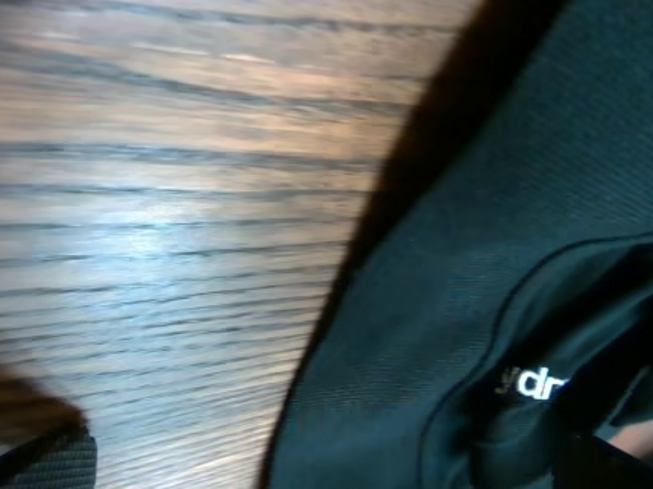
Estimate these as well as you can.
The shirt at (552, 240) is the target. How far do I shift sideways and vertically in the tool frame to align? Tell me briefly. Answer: The gripper should go 4.7 cm right and 3.4 cm up.
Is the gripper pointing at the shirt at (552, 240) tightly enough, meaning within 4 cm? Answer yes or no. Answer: no
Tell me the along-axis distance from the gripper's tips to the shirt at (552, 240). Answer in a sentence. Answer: For the fingertips to be even with the shirt at (552, 240), the arm must advance 2.2 cm.
